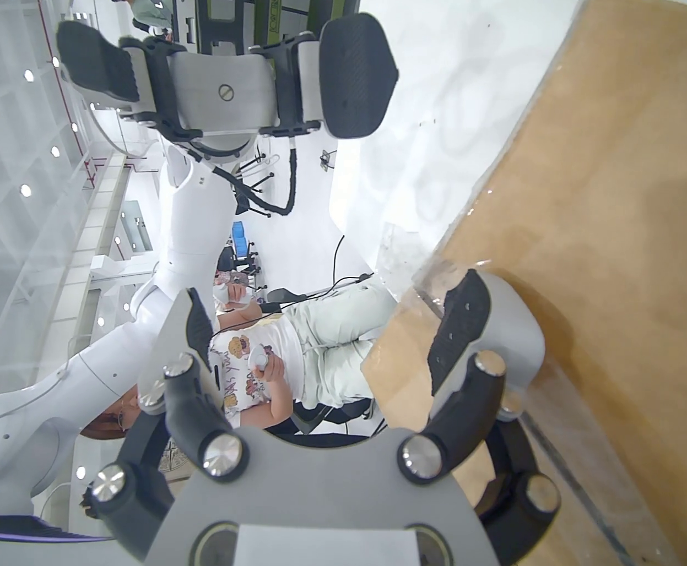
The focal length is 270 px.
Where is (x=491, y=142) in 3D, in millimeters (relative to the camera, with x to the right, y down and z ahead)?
(142, -135, 245)

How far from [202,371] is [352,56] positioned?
0.16m

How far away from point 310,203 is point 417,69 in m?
1.97

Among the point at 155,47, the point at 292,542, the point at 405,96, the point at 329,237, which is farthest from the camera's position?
the point at 329,237

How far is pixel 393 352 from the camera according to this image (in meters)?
0.17

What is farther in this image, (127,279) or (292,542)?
(127,279)

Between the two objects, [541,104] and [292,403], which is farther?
[292,403]

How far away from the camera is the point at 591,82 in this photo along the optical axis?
62mm

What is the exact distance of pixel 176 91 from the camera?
12.7 cm

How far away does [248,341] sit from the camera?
89.5 centimetres

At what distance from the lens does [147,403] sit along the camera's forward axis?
0.236 ft

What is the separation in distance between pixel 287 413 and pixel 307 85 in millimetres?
986

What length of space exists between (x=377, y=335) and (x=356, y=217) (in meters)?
0.45

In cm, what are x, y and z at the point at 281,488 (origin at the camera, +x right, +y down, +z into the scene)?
(-1.3, 4.2, 5.2)

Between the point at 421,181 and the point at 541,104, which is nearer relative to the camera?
the point at 541,104

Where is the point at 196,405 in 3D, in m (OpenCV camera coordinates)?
(-0.039, 0.033, 0.068)

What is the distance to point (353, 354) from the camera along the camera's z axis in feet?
2.73

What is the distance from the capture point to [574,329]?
0.08 metres

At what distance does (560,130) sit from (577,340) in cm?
6.3

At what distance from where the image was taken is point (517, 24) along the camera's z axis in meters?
0.20

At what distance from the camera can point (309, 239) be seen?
2.33m

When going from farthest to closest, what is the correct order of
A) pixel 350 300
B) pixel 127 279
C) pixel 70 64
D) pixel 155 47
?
1. pixel 127 279
2. pixel 350 300
3. pixel 155 47
4. pixel 70 64

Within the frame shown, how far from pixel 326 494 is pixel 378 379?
15.4 cm
